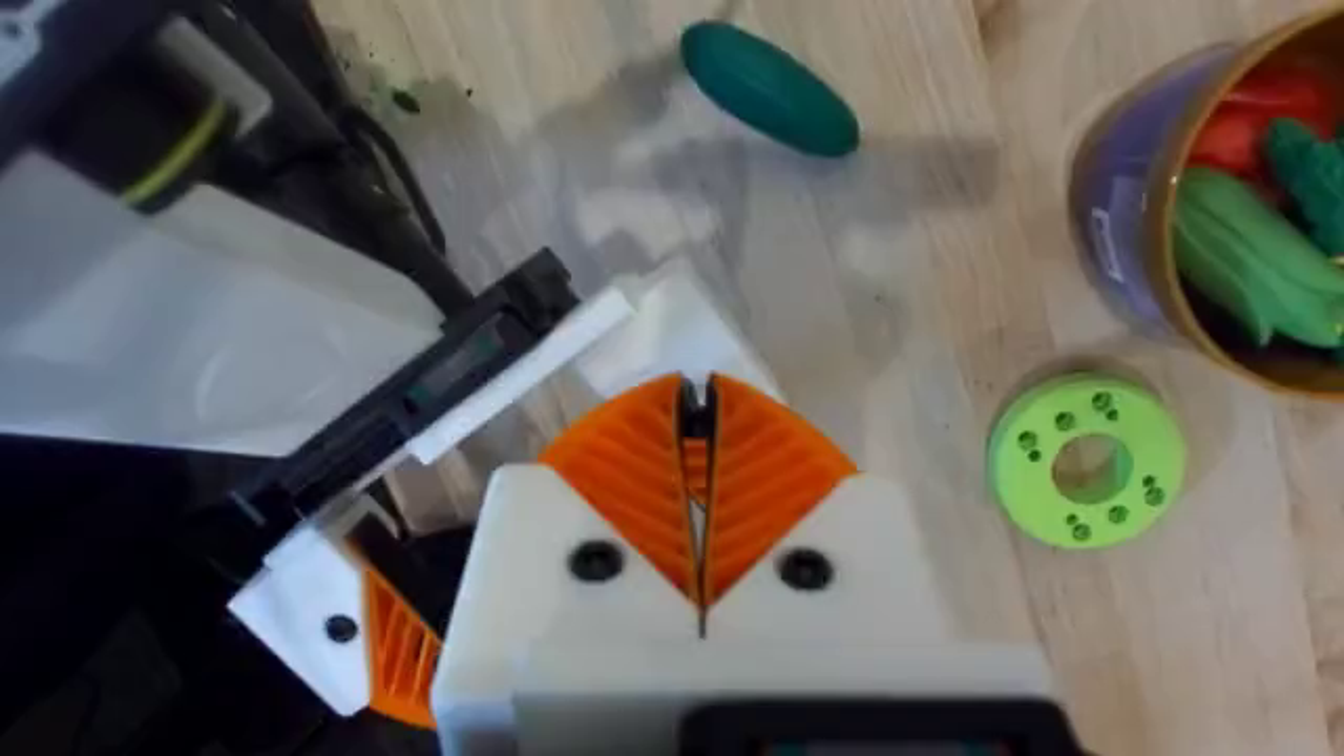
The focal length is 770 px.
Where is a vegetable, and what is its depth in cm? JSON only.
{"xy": [767, 89], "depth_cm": 32.8}
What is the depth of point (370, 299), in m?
0.175
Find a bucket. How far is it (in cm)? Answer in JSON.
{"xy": [1206, 200], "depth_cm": 28.2}
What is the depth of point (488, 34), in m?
0.359
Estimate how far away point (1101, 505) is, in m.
0.376
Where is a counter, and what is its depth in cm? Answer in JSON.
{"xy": [904, 274], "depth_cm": 37.4}
